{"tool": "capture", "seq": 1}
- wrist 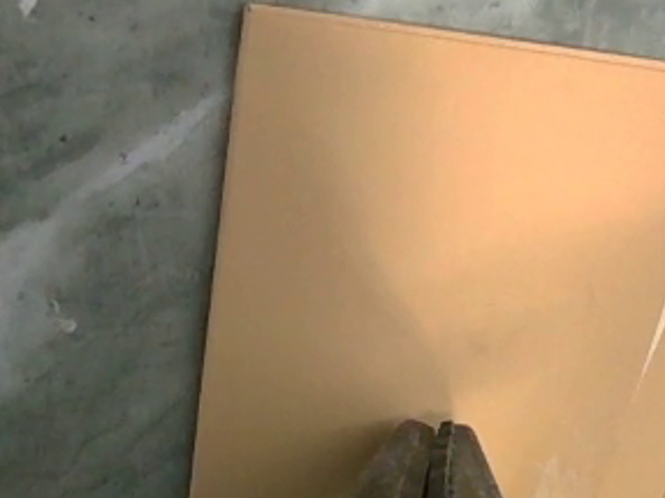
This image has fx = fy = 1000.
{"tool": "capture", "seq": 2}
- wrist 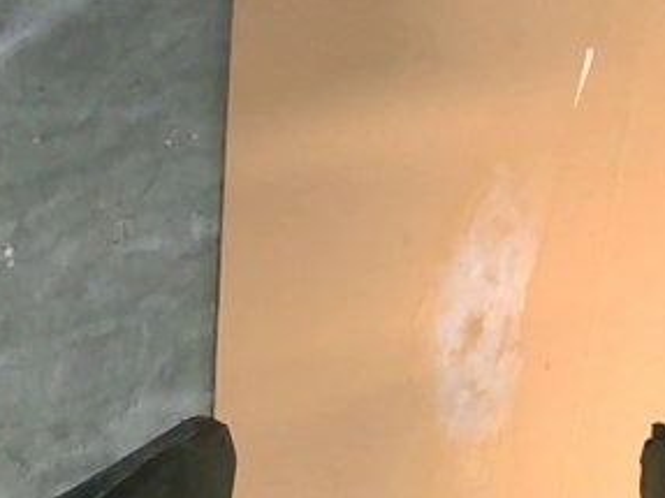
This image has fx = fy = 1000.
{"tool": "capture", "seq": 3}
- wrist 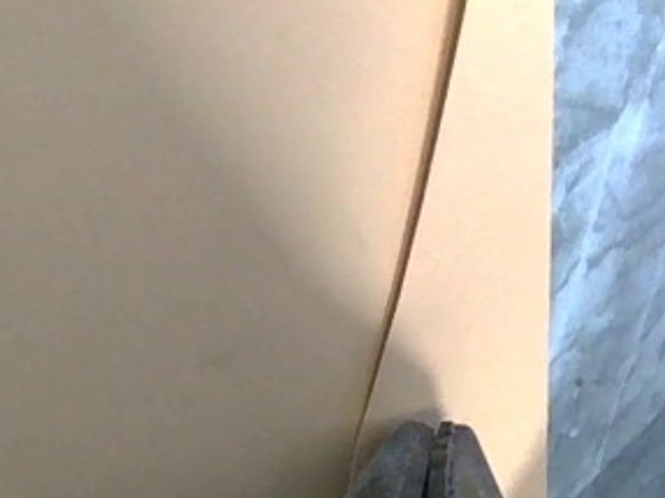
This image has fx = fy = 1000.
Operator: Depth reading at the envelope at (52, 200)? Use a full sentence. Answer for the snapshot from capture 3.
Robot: The range from the camera to the envelope at (52, 200) is 10.4 centimetres.
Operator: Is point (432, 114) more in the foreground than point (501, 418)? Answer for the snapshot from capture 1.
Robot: Yes
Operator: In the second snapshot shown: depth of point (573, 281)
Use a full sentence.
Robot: From where the picture was taken, point (573, 281) is about 26.7 centimetres away.
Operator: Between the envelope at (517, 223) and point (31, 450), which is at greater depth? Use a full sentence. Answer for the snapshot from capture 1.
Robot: Between the envelope at (517, 223) and point (31, 450), the one lying at greater depth is the envelope at (517, 223).
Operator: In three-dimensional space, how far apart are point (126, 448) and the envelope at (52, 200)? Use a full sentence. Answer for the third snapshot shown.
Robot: Measured point to point, point (126, 448) and the envelope at (52, 200) are 3.1 centimetres apart.
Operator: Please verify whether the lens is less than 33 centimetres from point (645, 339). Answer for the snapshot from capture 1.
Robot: Yes
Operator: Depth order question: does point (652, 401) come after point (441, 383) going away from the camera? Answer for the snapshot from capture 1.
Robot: Yes
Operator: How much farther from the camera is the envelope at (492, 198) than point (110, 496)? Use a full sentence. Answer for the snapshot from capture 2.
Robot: The camera's distance to the envelope at (492, 198) is greater than its distance to point (110, 496) by 13.8 centimetres.
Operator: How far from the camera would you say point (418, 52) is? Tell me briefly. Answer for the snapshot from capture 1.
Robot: Along the camera's viewing axis, point (418, 52) is 12.7 centimetres out.
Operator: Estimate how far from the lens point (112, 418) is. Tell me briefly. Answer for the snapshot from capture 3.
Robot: The picture puts point (112, 418) at a depth of 11.6 centimetres.
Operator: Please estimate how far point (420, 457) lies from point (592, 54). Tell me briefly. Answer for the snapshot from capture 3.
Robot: The Euclidean distance from point (420, 457) to point (592, 54) measures 7.2 centimetres.
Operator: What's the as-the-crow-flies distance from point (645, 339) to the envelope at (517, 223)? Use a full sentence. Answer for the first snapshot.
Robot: As the crow flies, point (645, 339) to the envelope at (517, 223) is 4.5 centimetres.
